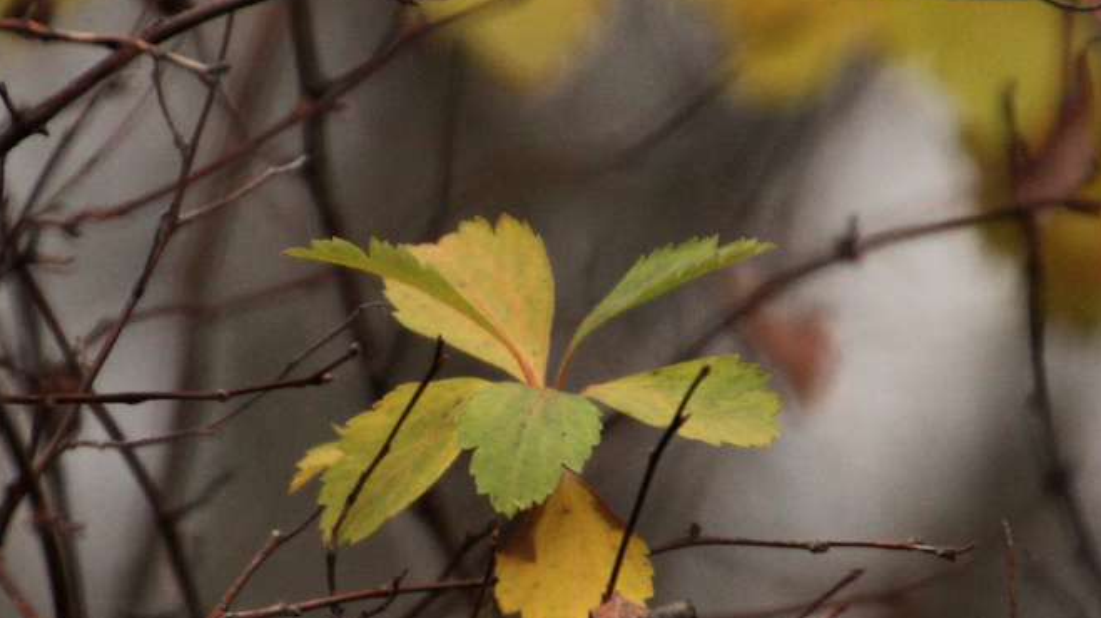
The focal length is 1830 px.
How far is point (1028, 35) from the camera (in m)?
0.329
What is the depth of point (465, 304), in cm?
22.7
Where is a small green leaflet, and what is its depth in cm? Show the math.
Pixel: (421, 298)
Opposite edges: (324, 238), (522, 369)
Size in the image = √((522 − 324)² + (369 − 238)²) = 237 px
Real size ≈ 3.0 cm
Depth = focal length × real size / size in the image = 1830 × 3.0 / 237 = 23.2 cm
